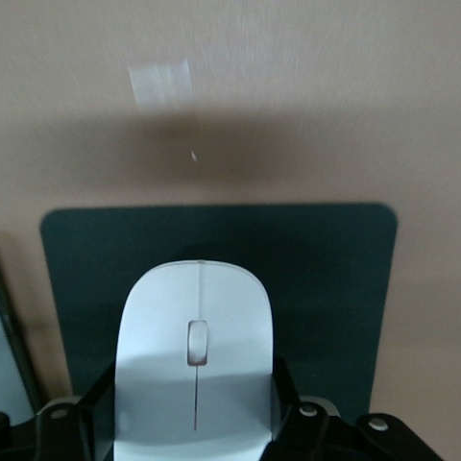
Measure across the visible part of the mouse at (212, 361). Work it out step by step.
Physical size: about 5.9 cm
Edges: (115, 360), (272, 362)
Size in the image = sqrt((272 - 115)^2 + (362 - 360)^2) = 157 px
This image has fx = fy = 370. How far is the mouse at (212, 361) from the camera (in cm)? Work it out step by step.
Depth = focal length * physical size / size in the image = 370 * 5.9 / 157 = 13.9 cm
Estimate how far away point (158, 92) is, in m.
0.153
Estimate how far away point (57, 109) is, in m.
0.155
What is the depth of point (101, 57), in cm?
14.8
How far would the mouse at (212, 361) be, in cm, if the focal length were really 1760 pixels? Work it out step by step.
Depth = focal length * physical size / size in the image = 1760 * 5.9 / 157 = 66.1 cm
